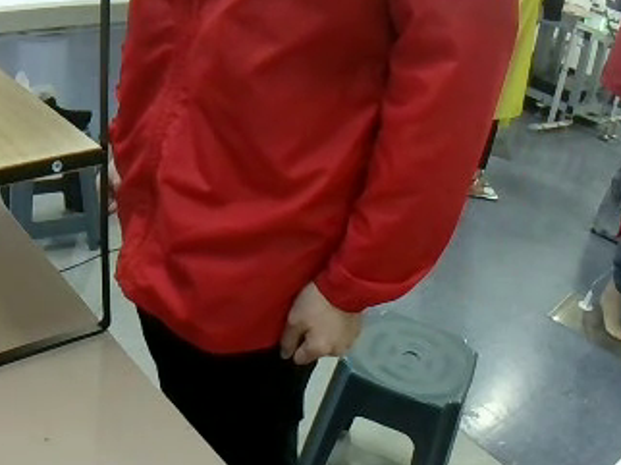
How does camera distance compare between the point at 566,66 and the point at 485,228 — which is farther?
the point at 566,66

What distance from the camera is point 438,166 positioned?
1.815ft

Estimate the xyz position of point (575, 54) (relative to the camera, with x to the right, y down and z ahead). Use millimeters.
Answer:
(1844, -1256, 4499)

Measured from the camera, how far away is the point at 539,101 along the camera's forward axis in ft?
15.295

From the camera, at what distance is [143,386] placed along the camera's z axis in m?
0.506

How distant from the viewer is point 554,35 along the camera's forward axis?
4565 millimetres

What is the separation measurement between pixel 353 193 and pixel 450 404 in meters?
0.732

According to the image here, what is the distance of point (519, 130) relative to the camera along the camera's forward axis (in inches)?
169.04

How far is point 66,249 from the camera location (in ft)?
7.483

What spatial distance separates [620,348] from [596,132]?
2.826 m

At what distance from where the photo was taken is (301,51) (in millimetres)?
553

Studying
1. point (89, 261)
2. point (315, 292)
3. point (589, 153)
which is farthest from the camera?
point (589, 153)

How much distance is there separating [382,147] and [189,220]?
0.197 meters

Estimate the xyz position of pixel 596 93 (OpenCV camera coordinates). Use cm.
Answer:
(207.8, -103.8, 469.9)

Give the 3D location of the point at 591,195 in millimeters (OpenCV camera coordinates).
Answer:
(1493, -221, 3499)

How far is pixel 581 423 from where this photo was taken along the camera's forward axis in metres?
1.868

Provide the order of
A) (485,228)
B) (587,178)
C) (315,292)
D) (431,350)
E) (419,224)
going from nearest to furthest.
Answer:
(419,224) < (315,292) < (431,350) < (485,228) < (587,178)

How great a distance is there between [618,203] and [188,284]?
271.7 cm

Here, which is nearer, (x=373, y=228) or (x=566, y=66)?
(x=373, y=228)

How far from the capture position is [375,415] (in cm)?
127.2

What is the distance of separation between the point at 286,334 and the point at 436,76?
29.6 cm

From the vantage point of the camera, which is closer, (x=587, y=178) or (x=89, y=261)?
(x=89, y=261)

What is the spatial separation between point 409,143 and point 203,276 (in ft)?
0.778
